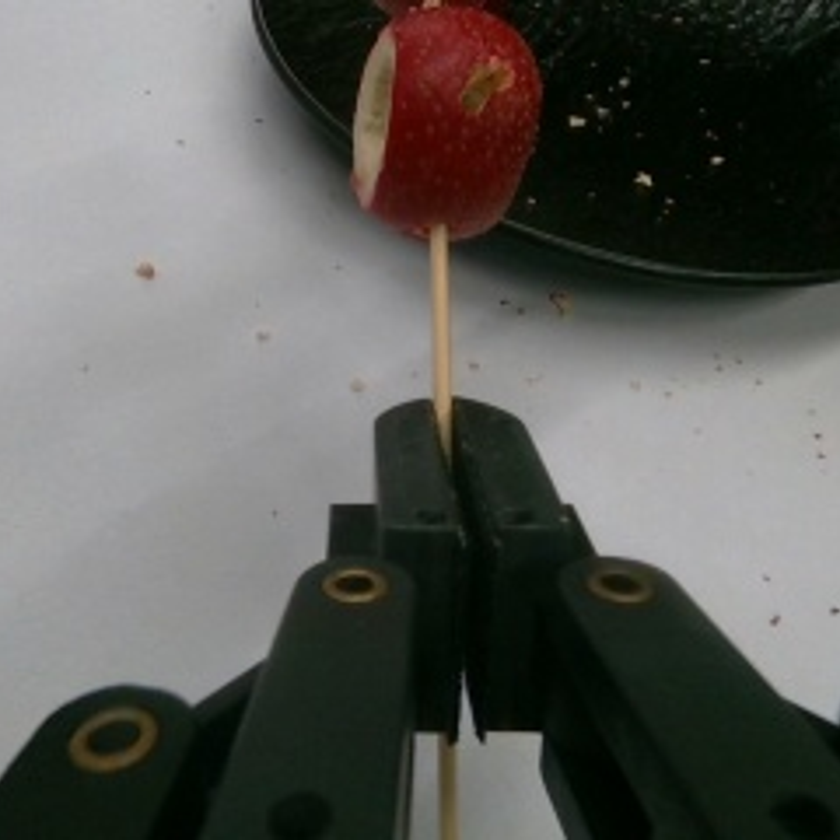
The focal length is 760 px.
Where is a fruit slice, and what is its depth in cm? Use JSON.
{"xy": [449, 85], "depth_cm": 9.3}
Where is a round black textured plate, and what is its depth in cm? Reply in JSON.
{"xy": [757, 155], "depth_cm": 21.0}
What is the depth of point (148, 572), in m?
0.13
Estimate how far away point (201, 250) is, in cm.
17.9
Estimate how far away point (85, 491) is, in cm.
14.1
